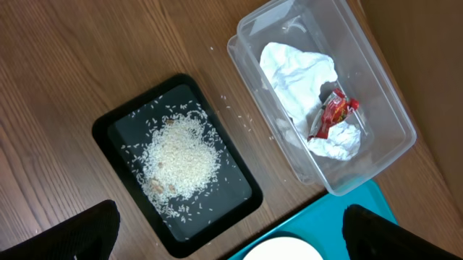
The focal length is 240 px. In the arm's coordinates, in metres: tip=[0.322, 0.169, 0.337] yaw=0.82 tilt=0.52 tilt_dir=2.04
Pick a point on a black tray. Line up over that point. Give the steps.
Black tray: at (234, 199)
Spot straight below the gripper: (196, 155)
Gap right in the image ~ 0.072 m
Gap up in the image ~ -0.083 m
Image right, in the arm's axes = (cos(yaw), sin(yaw)) = (cos(0.82), sin(0.82)) = (0.682, 0.731)
Image up, in the arm's axes = (-sin(yaw), cos(yaw)) = (-0.731, 0.682)
Move = gap right * image right + gap up * image up = 0.072 * (0.682, 0.731) + (-0.083) * (-0.731, 0.682) = (0.110, -0.004) m
Target = tip + move = (0.322, 0.169) + (0.110, -0.004) = (0.432, 0.165) m
Length of the move = sqrt(0.110**2 + (-0.004)**2) = 0.110 m
Already lined up (within 0.02 m)? 0.110 >= 0.02, so no
